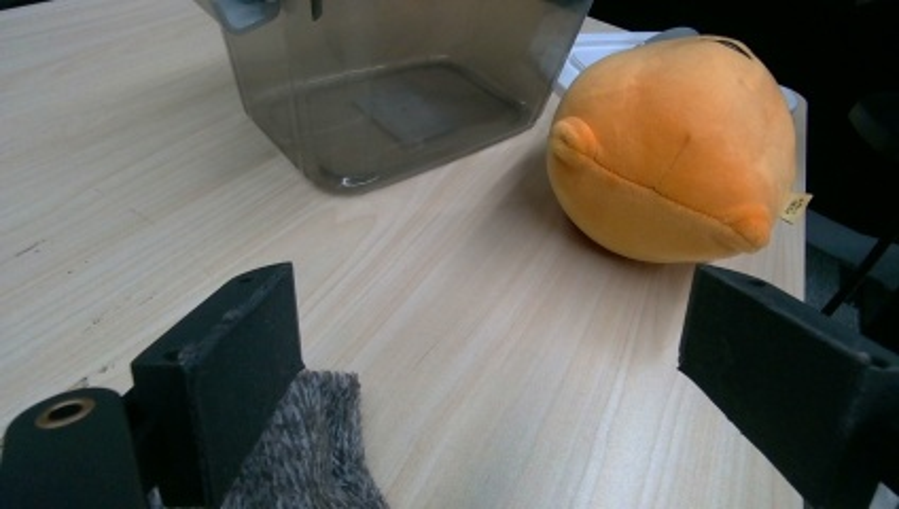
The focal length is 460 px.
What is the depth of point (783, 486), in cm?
18.9
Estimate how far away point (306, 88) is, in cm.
21.9
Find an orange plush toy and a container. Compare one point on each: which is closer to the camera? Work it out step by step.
Orange plush toy: pixel (673, 151), depth ≈ 20.4 cm
Container: pixel (389, 83), depth ≈ 23.0 cm
Depths: 20.4 < 23.0
Closer: orange plush toy
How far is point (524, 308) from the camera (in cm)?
23.3
